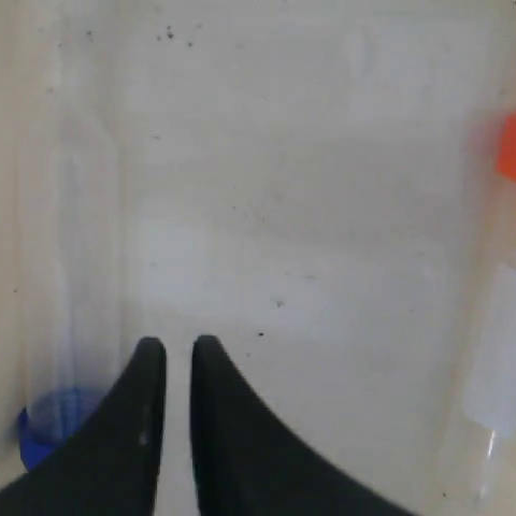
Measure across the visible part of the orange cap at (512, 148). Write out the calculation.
Physical size ≈ 1.5 cm
Opposite edges: (512, 114), (512, 180)
Size in pixels = 180 - 114 = 66 px
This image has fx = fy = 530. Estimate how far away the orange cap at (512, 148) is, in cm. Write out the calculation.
Distance = focal length · physical size / size in pixels = 530 · 1.5 / 66 = 12.0 cm
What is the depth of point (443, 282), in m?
0.14
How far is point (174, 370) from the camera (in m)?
0.17
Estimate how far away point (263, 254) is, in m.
0.15
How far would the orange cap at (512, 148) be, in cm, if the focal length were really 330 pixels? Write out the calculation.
Distance = focal length · physical size / size in pixels = 330 · 1.5 / 66 = 7.5 cm
